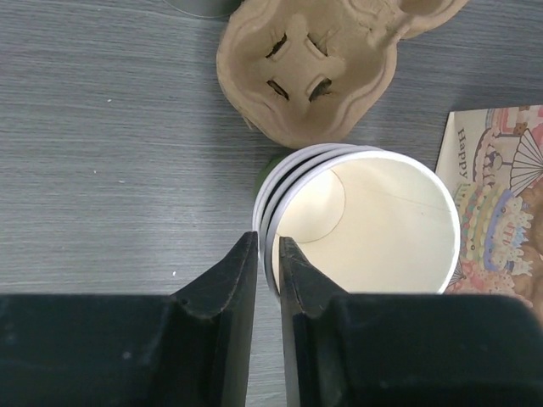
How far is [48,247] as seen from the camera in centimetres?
27.2

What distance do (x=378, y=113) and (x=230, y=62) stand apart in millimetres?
150

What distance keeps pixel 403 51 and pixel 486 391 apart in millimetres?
313

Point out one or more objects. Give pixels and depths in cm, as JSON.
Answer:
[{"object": "brown pulp cup carrier", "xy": [322, 59], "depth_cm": 25.2}]

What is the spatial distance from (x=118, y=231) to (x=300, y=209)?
0.162 meters

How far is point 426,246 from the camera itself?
16.4cm

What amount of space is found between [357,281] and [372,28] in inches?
6.45

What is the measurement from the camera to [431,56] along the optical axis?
0.961 feet

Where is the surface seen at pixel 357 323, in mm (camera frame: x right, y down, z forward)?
(8, 12, 33)

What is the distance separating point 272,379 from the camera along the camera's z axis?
337 mm

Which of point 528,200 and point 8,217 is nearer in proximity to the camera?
point 528,200

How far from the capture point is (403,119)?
30.1 centimetres

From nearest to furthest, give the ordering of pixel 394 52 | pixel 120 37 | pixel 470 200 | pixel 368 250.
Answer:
pixel 368 250 < pixel 394 52 < pixel 120 37 < pixel 470 200

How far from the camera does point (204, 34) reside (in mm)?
258

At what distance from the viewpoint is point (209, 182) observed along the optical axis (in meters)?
0.284

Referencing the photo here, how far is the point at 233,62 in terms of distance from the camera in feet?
0.699

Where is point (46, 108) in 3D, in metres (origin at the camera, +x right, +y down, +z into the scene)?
(-0.172, -0.072, 0.250)

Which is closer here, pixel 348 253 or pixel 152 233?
pixel 348 253
